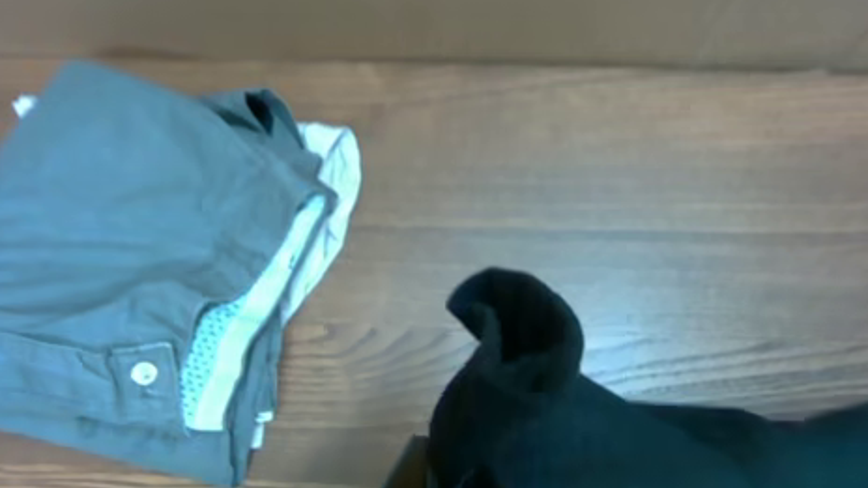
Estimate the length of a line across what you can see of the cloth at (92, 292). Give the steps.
Real size ≈ 26.6 cm
Edge pixels: (47, 440), (156, 86)
Size in pixels = √((156 - 47)² + (440 - 86)²) = 370 px
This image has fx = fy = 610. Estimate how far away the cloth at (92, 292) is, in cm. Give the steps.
Distance = focal length × real size / size in pixels = 610 × 26.6 / 370 = 43.9 cm
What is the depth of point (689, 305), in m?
0.503
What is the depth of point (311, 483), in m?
0.465
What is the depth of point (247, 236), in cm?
43.6
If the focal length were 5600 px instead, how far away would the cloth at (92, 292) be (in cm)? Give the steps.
Distance = focal length × real size / size in pixels = 5600 × 26.6 / 370 = 402.6 cm
